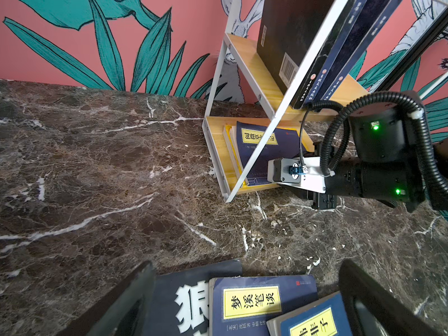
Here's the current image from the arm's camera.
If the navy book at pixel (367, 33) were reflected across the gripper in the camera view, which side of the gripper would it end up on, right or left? left
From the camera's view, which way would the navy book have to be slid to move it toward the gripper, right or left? left
